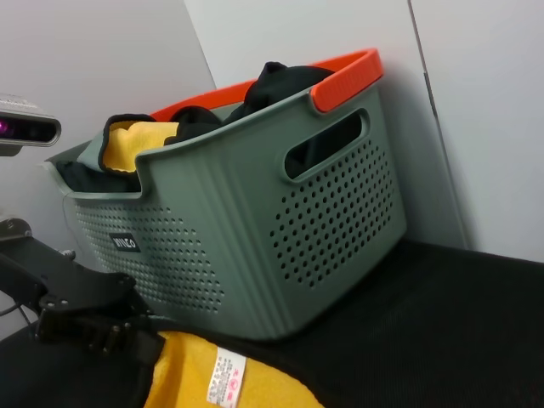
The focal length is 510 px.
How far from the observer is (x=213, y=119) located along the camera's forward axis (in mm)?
726

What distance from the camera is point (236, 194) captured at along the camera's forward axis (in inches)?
15.78

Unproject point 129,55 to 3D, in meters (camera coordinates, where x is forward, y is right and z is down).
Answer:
(0.736, -0.210, -0.213)

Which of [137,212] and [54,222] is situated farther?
[54,222]

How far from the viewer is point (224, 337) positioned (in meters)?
0.472

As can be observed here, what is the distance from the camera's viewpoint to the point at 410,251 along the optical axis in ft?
1.811

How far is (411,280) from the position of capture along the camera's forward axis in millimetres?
496

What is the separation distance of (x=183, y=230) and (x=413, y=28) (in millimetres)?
287

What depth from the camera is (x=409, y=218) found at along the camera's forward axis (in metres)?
0.603

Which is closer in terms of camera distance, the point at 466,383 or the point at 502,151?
the point at 466,383

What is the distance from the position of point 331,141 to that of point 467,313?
0.606 ft

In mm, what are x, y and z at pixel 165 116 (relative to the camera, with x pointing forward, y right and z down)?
(747, -162, -129)

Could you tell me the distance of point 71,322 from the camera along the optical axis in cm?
37.2

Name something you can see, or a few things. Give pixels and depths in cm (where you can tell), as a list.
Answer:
- box (255, 212): 41.1 cm
- orange rim handle (343, 81): 45.4 cm
- towel (212, 374)
- black cloth (272, 84): 49.3 cm

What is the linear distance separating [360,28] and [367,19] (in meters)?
0.015

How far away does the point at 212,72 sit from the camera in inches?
31.77

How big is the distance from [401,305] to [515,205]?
14.8 centimetres

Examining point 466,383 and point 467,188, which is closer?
point 466,383
